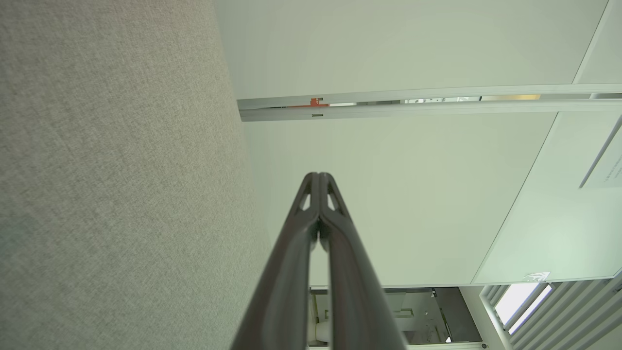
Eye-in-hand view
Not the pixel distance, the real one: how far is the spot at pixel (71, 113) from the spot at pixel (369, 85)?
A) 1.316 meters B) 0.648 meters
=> B
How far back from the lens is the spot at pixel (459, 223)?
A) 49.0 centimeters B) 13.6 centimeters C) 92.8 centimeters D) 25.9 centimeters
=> C
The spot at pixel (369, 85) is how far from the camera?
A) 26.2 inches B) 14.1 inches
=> A
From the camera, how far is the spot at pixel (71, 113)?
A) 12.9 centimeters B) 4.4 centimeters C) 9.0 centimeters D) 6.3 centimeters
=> A
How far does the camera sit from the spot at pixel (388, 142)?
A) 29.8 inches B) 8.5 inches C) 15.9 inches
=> A
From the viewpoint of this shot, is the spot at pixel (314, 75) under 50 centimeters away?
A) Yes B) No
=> B
